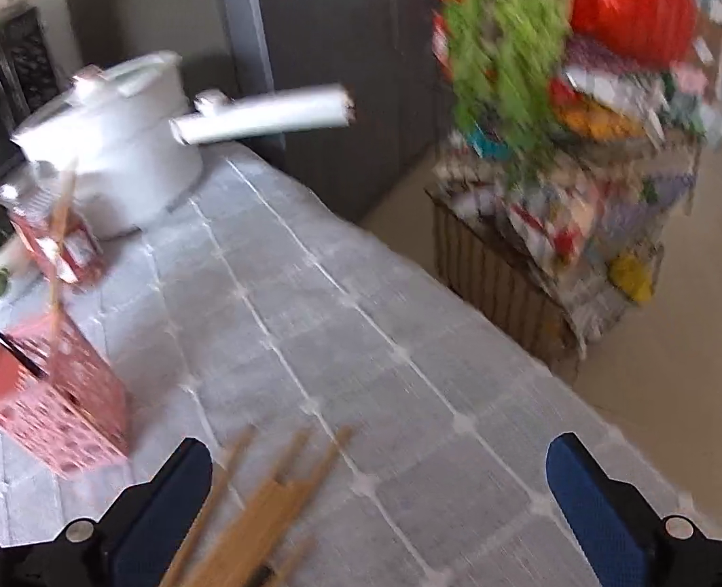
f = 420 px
### What's the camera's distance to point (649, 539), in cm?
approx. 5.5 centimeters

### Determine whether point (405, 170) or the pink lattice basket located at (62, 407) is closer to the camera.
the pink lattice basket located at (62, 407)

### hey which is further back, point (334, 218) or point (217, 488)
point (334, 218)

### What is the depth value of point (459, 94), in cm?
approx. 31.7 centimeters

### For this image, determine the depth of point (572, 511). Answer in cm.
approx. 8.3 centimeters

### What's the camera's distance to point (321, 553), in cm?
approx. 19.8 centimeters

### Report the point-to-point distance between the pink lattice basket located at (62, 407) and point (321, 553). Answer in cm.
approx. 18.0 centimeters

